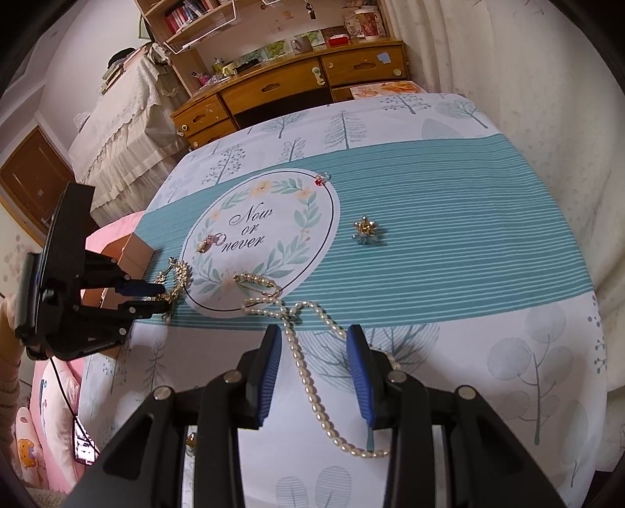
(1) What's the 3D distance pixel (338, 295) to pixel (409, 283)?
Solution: roughly 55 mm
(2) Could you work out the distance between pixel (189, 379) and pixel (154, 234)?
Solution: Roughly 276 mm.
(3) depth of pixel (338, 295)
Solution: Roughly 180 mm.
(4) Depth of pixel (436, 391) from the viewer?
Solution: I'd say 68 mm.
